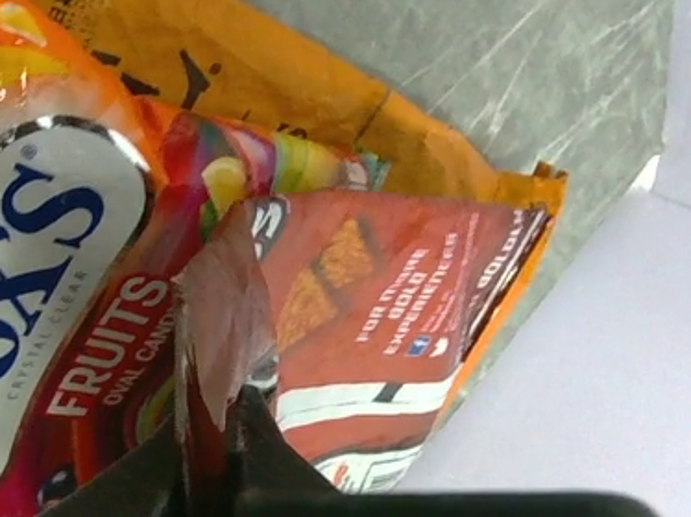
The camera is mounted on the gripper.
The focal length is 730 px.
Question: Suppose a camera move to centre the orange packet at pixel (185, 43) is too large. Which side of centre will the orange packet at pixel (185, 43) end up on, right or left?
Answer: right

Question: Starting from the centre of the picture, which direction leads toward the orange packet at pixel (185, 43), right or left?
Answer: left

